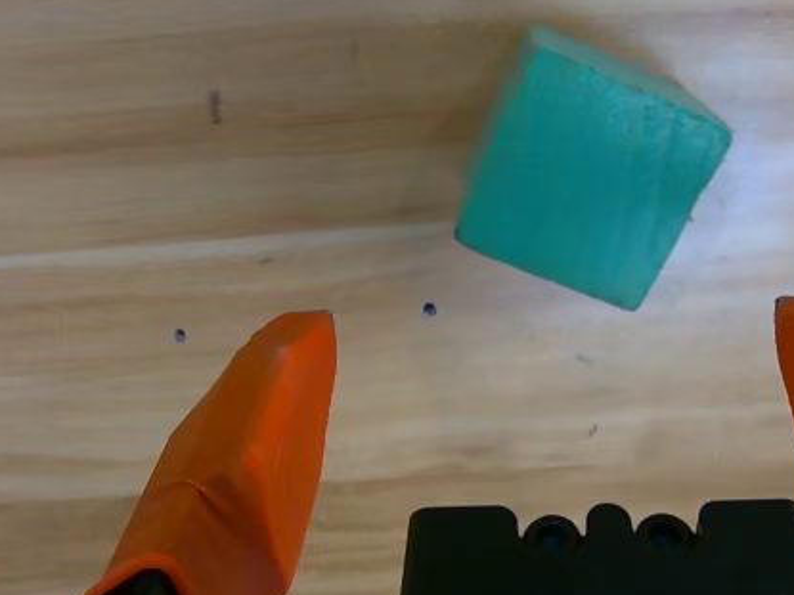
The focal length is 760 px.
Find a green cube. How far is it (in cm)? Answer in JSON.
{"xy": [595, 159], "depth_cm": 13.8}
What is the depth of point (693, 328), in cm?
19.9
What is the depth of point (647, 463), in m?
0.219
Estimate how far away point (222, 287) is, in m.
0.193
